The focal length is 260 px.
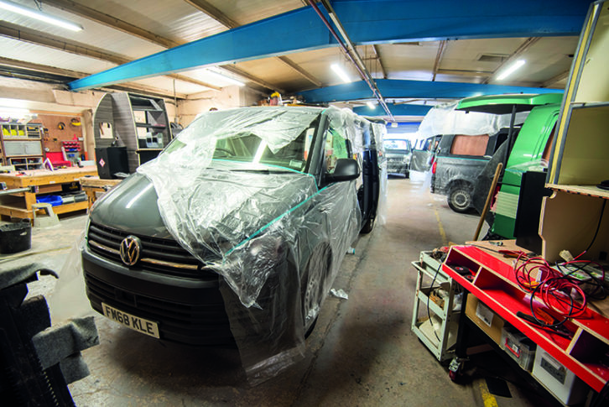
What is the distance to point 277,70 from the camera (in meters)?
7.75

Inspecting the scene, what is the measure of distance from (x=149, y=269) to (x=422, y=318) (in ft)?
6.91

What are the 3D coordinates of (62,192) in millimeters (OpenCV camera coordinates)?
(-4980, -224, 5312)

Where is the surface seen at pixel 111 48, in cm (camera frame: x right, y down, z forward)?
(-450, -361, 601)

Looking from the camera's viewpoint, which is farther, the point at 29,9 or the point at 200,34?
the point at 200,34

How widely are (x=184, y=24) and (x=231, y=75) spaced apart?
2.78 m

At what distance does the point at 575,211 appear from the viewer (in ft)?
4.59

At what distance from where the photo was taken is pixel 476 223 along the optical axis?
204 inches

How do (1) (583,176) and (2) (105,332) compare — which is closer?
(1) (583,176)

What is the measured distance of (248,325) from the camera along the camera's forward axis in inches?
53.5

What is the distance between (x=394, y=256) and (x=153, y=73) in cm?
639

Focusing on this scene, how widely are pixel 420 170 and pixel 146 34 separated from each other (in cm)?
977

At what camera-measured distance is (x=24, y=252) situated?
3496 mm

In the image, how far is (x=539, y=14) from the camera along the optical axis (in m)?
3.12

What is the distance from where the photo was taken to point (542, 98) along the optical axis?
136 inches

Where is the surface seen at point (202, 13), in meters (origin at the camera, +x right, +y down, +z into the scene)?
(-1.82, -3.39, 4.61)

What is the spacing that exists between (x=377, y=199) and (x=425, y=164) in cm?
669

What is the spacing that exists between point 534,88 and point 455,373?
34.3 feet

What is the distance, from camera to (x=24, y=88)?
25.2 ft

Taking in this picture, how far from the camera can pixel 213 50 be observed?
197 inches

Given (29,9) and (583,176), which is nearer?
(583,176)

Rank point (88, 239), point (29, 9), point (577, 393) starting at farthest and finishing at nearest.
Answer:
point (29, 9), point (88, 239), point (577, 393)

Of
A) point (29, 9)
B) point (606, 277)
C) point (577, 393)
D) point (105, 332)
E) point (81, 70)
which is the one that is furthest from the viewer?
point (81, 70)
